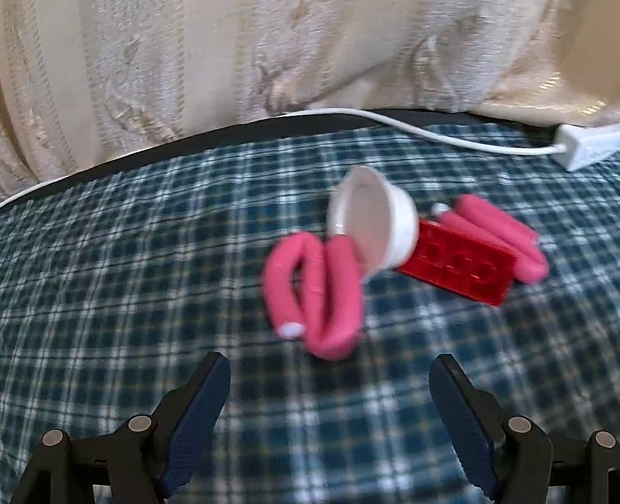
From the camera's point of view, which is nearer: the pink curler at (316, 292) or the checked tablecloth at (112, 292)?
pink curler

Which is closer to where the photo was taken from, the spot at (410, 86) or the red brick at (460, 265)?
red brick at (460, 265)

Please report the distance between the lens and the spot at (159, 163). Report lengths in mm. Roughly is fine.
316

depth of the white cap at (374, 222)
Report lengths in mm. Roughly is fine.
172

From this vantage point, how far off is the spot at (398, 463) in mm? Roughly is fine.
123

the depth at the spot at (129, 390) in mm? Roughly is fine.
157

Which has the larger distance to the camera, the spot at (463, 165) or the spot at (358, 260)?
spot at (463, 165)

